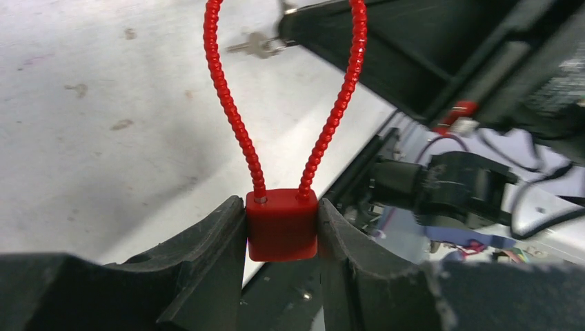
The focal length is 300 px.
What's the z-distance of the spot at <452, 142> from the camera?
A) 0.454 m
B) 0.638 m
C) 0.230 m
D) 0.323 m

B)

Distance of the spot at <81, 64> from camera < 0.06 m?
A) No
B) Yes

A)

What distance separates the spot at <161, 167> from the camera?
A) 0.108 m
B) 0.171 m

B)

